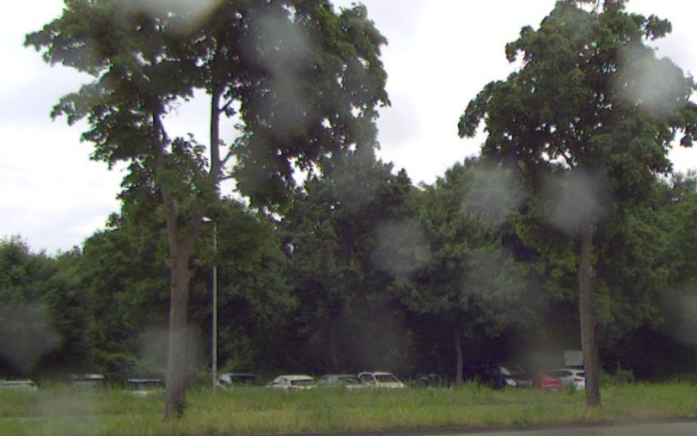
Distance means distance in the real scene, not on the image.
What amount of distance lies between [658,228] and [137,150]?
148 ft

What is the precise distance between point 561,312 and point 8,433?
4253cm

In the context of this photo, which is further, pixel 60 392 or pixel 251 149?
pixel 60 392

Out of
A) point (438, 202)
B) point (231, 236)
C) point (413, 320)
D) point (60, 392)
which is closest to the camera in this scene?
point (231, 236)

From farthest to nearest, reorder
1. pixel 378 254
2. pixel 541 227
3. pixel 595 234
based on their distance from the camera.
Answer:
pixel 378 254
pixel 595 234
pixel 541 227

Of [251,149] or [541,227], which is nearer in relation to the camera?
[251,149]

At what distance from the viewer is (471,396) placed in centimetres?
2320

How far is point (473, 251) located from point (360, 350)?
962cm

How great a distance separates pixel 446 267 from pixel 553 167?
21357 millimetres

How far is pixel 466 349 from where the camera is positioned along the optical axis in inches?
1951

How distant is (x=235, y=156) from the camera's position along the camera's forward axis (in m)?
21.2

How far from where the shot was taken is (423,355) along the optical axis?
49.2 meters

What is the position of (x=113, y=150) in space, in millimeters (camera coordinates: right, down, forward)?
(-5267, -1396, 20159)

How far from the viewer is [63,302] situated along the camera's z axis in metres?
40.3

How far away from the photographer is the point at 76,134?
18650 mm

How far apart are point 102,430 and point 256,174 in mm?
6470

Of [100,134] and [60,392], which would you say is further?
[60,392]

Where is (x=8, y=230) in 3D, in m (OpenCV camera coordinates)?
(-15.42, 0.67, 40.45)

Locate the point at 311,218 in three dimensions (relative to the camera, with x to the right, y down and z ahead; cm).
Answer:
(-206, 8, 4939)

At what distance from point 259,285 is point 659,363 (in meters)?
36.2

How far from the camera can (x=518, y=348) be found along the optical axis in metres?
53.9

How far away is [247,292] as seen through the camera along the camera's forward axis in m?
37.2

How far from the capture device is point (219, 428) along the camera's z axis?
17.3 meters
